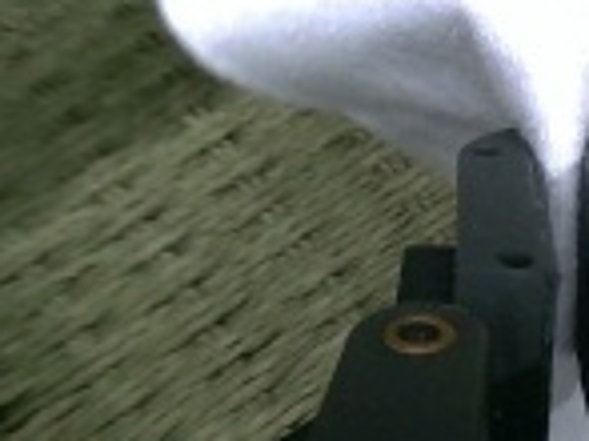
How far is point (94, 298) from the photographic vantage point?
8.41 inches

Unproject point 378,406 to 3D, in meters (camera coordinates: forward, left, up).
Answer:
(0.067, -0.007, -0.014)

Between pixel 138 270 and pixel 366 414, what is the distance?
15.2cm

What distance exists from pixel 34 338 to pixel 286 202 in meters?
0.064

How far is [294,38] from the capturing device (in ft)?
0.445

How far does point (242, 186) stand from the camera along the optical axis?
211mm

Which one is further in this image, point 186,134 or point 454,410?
point 186,134

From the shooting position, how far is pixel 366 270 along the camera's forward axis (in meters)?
0.206

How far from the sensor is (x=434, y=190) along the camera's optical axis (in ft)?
0.674

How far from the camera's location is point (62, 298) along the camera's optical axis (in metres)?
0.215

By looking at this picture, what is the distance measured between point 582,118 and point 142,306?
0.126 meters

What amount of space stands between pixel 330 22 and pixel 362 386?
2.90 inches

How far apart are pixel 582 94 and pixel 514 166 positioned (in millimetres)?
19

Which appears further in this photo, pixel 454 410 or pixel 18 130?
pixel 18 130

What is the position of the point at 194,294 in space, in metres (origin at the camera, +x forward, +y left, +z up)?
(0.211, 0.022, -0.017)

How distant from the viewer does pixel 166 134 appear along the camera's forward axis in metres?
0.214

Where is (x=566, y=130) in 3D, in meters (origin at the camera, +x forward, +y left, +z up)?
(0.112, -0.036, 0.012)

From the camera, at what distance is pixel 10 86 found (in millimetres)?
220

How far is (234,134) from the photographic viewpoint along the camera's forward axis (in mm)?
212
